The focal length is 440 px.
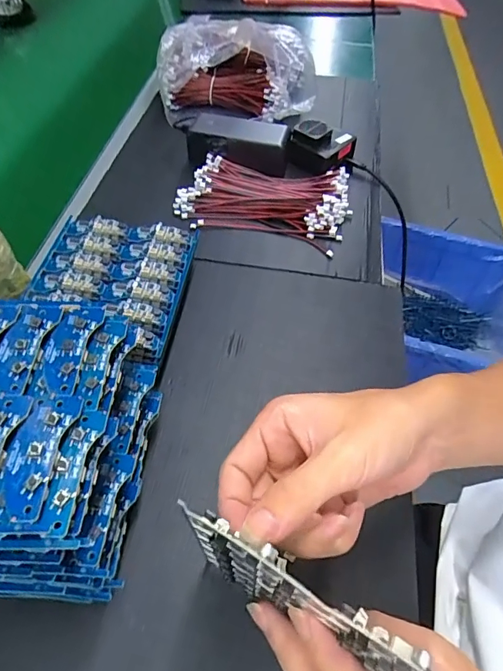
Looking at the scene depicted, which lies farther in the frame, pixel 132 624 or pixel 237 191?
pixel 237 191

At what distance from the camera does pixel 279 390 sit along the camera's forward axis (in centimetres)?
40.6

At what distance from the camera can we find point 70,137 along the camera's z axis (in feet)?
3.750

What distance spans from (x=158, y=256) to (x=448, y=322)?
1.077 metres

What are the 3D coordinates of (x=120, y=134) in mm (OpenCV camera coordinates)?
(-208, -320, 691)

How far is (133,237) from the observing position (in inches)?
17.62

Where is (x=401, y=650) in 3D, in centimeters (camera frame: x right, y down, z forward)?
(5.6, 11.9, 17.1)

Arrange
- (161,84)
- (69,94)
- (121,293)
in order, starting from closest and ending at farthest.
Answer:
(121,293) → (161,84) → (69,94)

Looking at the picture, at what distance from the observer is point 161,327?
1.260ft

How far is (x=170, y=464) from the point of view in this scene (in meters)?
0.354

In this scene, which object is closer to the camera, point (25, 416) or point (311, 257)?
point (25, 416)

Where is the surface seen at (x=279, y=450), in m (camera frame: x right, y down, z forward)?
(0.015, 0.060, 0.235)

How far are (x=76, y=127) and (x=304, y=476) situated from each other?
1.210m

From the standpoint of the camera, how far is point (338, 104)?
2.412 feet

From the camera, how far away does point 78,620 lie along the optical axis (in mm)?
295

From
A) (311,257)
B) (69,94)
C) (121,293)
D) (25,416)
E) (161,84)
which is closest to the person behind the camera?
(25,416)

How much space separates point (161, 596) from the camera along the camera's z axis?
0.301m

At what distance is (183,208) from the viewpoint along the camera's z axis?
53.5 cm

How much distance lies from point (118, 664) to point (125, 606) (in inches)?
1.21

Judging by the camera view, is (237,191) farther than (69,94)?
No

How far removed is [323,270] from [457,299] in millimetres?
952

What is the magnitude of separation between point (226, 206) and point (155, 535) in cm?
37.0

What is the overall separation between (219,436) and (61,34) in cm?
102.4
